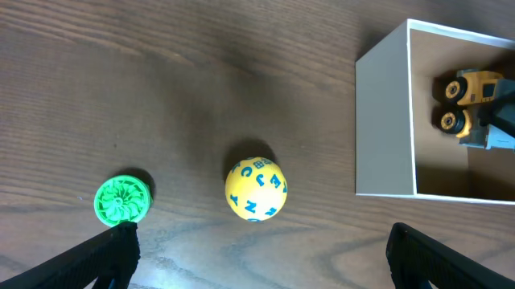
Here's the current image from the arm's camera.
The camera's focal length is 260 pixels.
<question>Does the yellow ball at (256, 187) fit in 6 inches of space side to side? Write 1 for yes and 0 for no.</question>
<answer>1</answer>
